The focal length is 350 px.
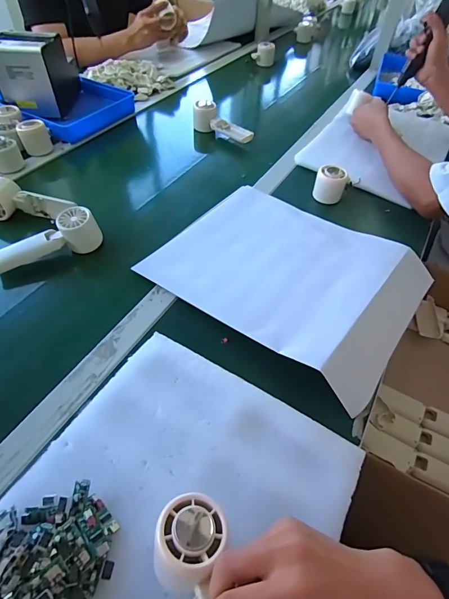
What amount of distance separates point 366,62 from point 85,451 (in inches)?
55.29

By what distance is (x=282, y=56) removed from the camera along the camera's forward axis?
4.456 ft

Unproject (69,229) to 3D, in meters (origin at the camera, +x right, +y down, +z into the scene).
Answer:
(-0.236, -0.106, 0.529)

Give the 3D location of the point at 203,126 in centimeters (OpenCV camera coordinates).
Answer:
(-5.0, -41.9, 84.5)

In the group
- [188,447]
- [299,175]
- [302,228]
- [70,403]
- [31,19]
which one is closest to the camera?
[188,447]

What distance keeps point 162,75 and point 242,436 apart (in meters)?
1.048

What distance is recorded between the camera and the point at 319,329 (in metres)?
0.449

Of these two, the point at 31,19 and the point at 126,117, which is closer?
the point at 126,117

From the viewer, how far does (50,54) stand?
77.6 centimetres

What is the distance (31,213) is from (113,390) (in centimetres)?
40.4

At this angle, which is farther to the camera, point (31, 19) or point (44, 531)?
point (31, 19)

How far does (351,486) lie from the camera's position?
34.4 cm

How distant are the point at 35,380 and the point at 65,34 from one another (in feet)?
3.656

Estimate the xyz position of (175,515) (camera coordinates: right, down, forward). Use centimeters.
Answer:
(-3.8, 16.8, 27.1)

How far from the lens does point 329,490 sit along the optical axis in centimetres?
33.9

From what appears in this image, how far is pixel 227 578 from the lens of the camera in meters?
0.227

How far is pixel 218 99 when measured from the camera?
52.42 inches

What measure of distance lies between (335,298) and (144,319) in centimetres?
26.9

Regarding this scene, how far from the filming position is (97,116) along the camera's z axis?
2.704 feet

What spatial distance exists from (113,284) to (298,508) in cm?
40.9

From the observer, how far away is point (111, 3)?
45.87 inches

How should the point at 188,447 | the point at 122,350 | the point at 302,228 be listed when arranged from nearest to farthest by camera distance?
the point at 188,447 → the point at 122,350 → the point at 302,228

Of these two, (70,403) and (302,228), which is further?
(302,228)
